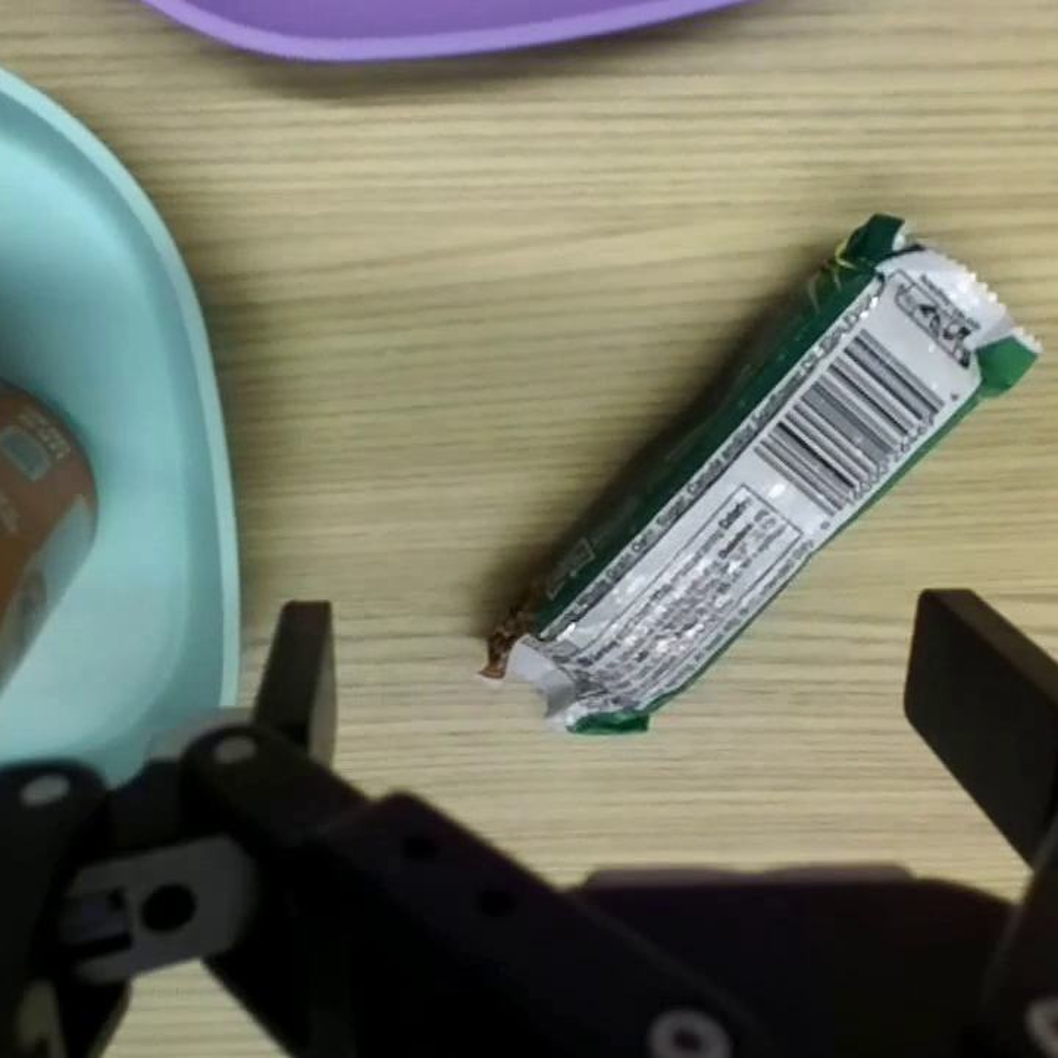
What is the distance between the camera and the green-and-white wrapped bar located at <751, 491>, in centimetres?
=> I'd say 22.1cm.
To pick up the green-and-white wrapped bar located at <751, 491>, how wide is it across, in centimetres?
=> That'd be about 3.8cm.
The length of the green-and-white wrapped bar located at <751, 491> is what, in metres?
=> 0.128m, roughly.
